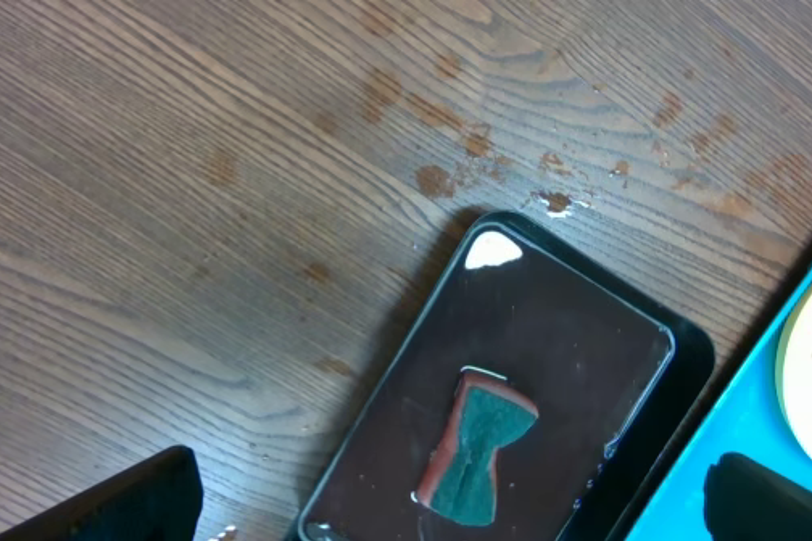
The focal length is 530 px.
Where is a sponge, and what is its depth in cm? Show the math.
Position in the image: (493, 417)
Endpoints: (448, 517), (505, 384)
Apparent size = √((505 − 448)² + (517 − 384)²) = 145 px
Real size ≈ 9.6 cm
Distance = focal length × real size / apparent size = 530 × 9.6 / 145 = 35.1 cm
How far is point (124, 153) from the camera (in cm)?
31.4
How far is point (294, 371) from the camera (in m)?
0.34
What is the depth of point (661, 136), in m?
0.36
